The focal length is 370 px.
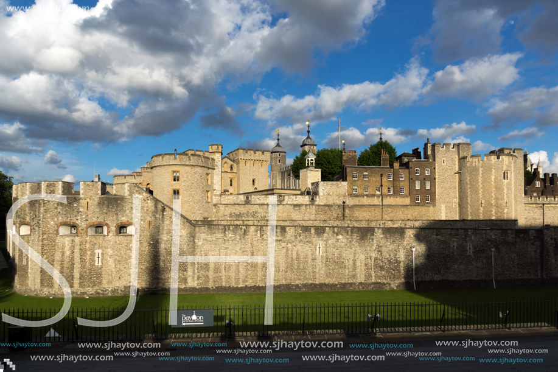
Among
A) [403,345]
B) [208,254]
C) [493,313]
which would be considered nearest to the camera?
[403,345]

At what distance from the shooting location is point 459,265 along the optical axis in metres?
28.0

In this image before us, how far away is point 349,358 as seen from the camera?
44.9 ft

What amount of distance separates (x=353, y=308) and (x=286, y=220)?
54.6ft

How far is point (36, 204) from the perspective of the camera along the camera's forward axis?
24578 mm

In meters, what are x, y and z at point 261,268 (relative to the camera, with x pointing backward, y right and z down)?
(-26.33, -1.26, 5.86)

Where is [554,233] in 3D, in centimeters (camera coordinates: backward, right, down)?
(-2914, 2173, 375)

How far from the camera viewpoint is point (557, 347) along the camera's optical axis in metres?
15.0

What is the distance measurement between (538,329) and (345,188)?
27.5 m

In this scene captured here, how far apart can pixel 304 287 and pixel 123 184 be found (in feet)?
47.5

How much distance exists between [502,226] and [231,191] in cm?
4127

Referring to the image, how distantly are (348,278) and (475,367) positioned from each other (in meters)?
14.0

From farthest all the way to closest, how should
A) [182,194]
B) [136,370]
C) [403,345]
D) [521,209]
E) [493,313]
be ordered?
1. [521,209]
2. [182,194]
3. [493,313]
4. [403,345]
5. [136,370]

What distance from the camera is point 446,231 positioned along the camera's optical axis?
28047 millimetres

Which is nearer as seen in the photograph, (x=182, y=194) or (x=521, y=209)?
(x=182, y=194)

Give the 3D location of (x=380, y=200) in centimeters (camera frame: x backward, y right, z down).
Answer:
(-4641, 1278, 184)

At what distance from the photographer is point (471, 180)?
46.0m

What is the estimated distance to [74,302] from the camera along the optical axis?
22828 millimetres

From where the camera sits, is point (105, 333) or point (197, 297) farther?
point (197, 297)

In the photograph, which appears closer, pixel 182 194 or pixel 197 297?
pixel 197 297

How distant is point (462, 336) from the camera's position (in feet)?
53.5

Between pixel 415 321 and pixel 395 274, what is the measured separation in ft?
26.3

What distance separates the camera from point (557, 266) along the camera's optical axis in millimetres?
29141
